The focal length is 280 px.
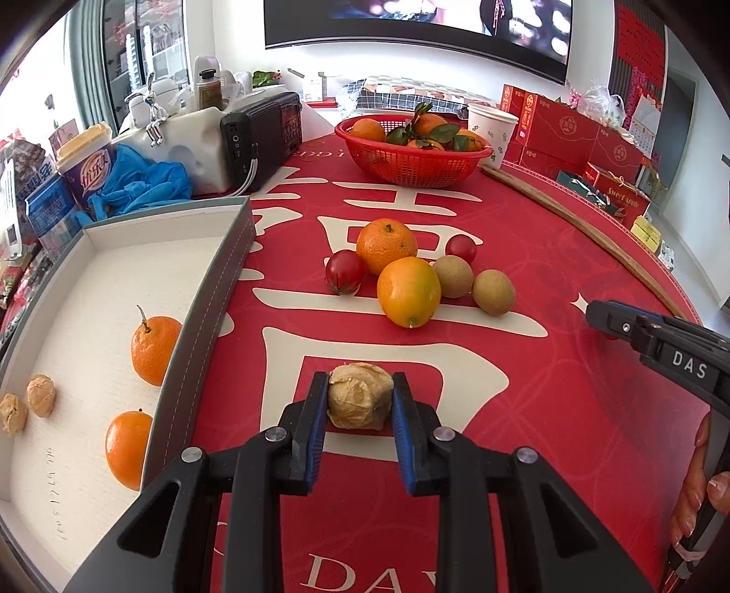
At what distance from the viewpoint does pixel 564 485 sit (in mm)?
49

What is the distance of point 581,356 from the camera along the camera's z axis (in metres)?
0.137

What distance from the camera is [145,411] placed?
0.110m

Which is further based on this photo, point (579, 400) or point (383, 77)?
point (383, 77)

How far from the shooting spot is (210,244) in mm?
195

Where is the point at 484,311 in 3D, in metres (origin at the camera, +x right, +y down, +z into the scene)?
(0.077, 0.000, 0.159)

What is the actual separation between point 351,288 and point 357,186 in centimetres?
14.8

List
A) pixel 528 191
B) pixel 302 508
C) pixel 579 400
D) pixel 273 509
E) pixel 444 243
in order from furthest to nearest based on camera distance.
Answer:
pixel 528 191 > pixel 444 243 > pixel 579 400 > pixel 302 508 > pixel 273 509

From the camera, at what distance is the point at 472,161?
22.4 cm

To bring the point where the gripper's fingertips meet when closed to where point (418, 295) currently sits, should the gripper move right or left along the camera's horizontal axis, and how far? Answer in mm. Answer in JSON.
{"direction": "right", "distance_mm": 29}

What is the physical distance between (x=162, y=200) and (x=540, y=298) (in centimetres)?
32.6

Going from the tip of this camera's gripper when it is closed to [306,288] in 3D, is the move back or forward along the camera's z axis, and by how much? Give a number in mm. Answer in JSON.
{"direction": "forward", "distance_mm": 39}

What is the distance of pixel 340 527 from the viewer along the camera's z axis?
3.47 inches

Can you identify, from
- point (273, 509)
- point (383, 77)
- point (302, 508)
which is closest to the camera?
point (273, 509)

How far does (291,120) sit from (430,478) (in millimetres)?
372

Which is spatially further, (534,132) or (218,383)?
(534,132)

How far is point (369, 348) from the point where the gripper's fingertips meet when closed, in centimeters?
2.1

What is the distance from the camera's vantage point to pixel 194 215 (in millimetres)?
184

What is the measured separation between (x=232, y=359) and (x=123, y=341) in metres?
0.087

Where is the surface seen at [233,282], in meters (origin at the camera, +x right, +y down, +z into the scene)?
(-0.079, -0.019, 0.165)

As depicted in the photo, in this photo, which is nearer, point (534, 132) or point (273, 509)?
point (273, 509)

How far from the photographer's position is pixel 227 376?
131 mm

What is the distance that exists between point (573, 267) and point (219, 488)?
0.280 meters

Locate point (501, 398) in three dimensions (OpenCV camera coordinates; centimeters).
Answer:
(7.2, 4.4, 12.4)

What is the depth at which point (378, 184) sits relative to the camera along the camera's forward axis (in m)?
0.262

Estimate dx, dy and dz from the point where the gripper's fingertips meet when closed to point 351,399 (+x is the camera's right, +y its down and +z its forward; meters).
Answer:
(-0.002, -0.002, -0.029)

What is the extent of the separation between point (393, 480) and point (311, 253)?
0.492 feet
